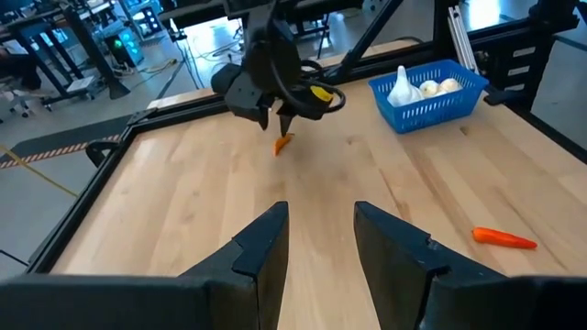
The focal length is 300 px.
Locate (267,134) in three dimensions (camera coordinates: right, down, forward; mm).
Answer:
(-54, -64, 568)

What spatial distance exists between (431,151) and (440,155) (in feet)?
0.05

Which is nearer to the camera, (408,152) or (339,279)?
(339,279)

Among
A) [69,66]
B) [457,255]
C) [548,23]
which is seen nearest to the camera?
[457,255]

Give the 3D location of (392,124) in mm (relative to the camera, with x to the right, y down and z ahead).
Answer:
(156, -71, 481)

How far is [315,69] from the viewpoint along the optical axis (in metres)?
0.70

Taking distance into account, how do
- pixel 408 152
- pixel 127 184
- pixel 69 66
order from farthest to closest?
pixel 69 66, pixel 127 184, pixel 408 152

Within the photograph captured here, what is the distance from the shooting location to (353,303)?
291 mm

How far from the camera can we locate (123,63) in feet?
13.03

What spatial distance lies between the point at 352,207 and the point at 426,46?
19.23 inches

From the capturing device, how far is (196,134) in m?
0.63

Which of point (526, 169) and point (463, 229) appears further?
point (526, 169)

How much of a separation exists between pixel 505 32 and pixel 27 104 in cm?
498.0

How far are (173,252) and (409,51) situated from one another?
636 mm

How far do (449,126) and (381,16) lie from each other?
11.34 inches

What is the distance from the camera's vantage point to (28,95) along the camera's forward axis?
366.9cm

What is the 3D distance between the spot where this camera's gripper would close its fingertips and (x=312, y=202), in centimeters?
30.1

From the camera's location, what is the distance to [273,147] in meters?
0.53

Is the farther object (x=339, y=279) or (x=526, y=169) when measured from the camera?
(x=526, y=169)

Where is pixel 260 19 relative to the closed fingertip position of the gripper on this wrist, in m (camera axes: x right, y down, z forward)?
(-0.047, -0.171, 0.194)

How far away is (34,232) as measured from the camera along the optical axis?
73.39 inches

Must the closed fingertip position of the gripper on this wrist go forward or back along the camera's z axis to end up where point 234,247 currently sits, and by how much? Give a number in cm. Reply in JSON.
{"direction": "back", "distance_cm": 3.9}

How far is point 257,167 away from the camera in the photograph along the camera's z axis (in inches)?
19.53

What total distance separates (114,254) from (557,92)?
2.41 metres

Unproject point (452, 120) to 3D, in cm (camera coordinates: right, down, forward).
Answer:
(25.2, -7.6, 47.5)

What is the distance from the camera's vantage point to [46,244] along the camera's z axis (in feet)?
1.43

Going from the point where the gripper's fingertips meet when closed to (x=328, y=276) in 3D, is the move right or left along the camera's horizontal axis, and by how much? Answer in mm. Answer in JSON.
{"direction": "right", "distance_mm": 25}
